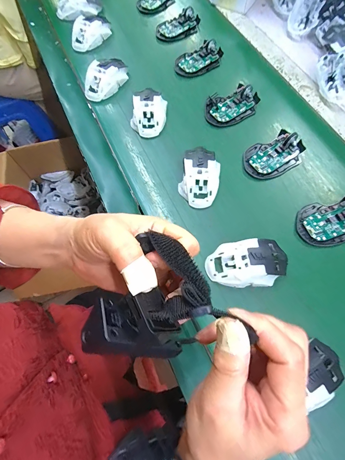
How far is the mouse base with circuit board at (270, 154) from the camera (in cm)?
45.1
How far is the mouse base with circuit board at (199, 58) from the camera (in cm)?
55.4
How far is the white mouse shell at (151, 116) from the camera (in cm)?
48.2
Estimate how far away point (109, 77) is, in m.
0.50
